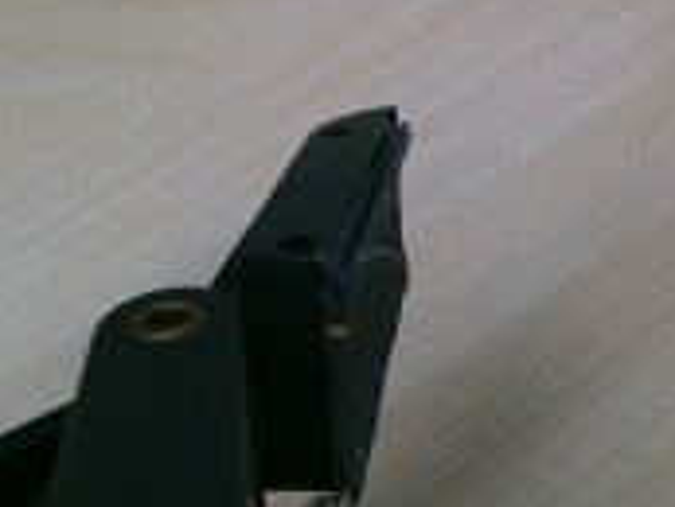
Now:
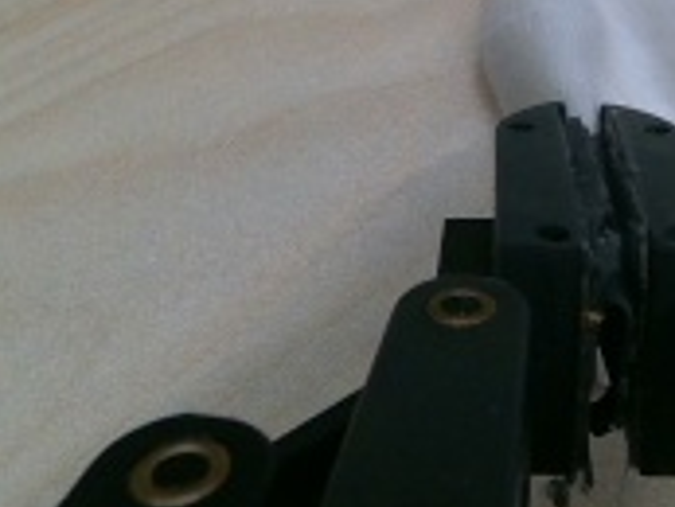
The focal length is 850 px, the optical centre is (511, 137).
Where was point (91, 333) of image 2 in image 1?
[191, 77]
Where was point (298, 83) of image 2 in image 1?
out of view
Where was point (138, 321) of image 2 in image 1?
[222, 71]
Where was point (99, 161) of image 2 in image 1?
out of view
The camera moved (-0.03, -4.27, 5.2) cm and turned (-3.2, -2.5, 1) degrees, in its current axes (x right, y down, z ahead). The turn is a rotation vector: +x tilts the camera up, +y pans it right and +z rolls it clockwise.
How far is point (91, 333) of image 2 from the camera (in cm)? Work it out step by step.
Same point in image 1: (191, 77)
Lens distortion: small
Corrected for the turn = (191, 77) rotated by (3.2, 2.5, -1) degrees = (230, 36)
Parallax in y = 36 − 333 = -297 px
Pixels from centre = 36 − 137 = -101 px
Depth = (focal length × move down − pixels from centre × move ahead) ÷ parallax = (850 × (-4.27) − (-101) × 5.2) ÷ (-297) = (-3629.5 − (-525.2)) ÷ (-297) = -3104.3 ÷ (-297) = 10.5 cm
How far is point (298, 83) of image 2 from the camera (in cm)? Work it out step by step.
Same point in image 1: out of view, so can't triangulate
Estimated depth ≈ 12.2 cm
